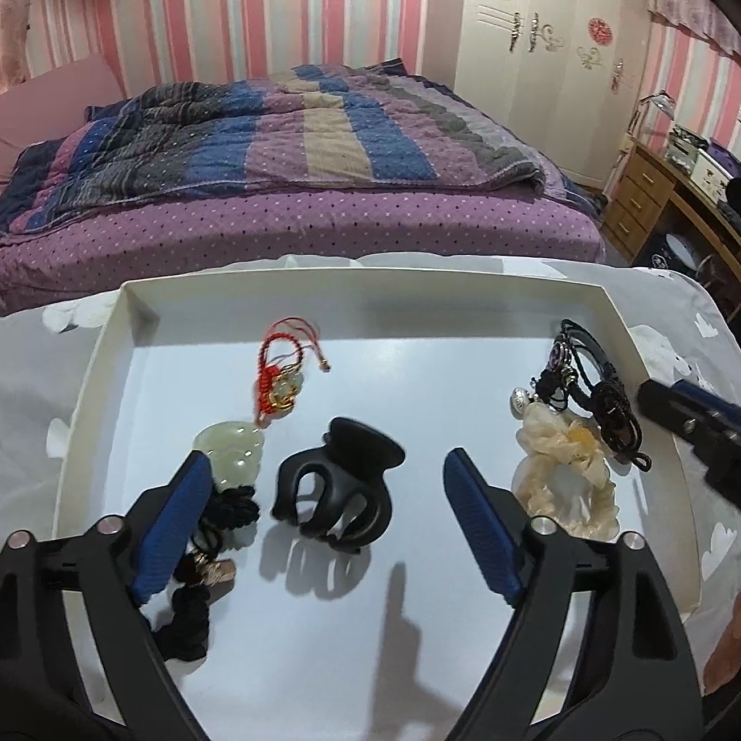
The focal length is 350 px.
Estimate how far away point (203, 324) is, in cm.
20.2
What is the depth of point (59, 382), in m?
0.181
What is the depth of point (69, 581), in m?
0.054
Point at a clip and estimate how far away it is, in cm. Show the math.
Location: (337, 493)
Opposite edges: (286, 458), (392, 504)
Apparent size = sqrt((392 - 286)**2 + (504 - 458)**2) = 116 px
True size ~ 4.5 cm
Distance from the camera = focal length * true size / apparent size = 350 * 4.5 / 116 = 13.6 cm
